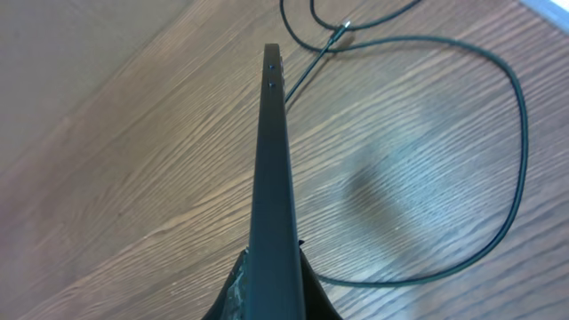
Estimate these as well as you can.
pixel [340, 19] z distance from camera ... 14.6 inches
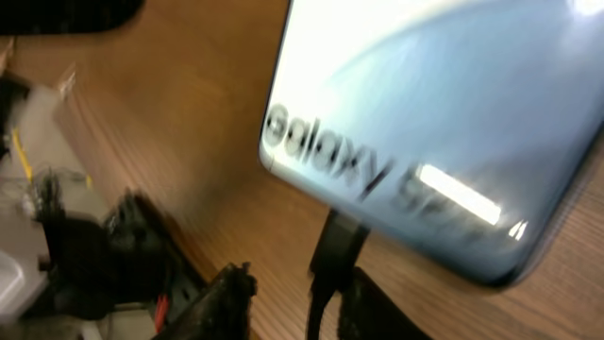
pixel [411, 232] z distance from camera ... 2.7 inches
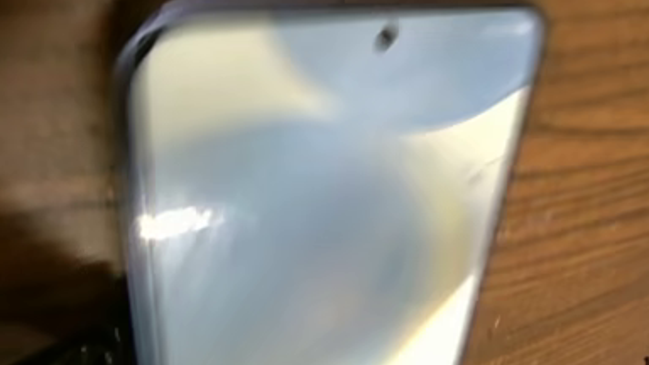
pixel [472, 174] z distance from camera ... 4.5 inches
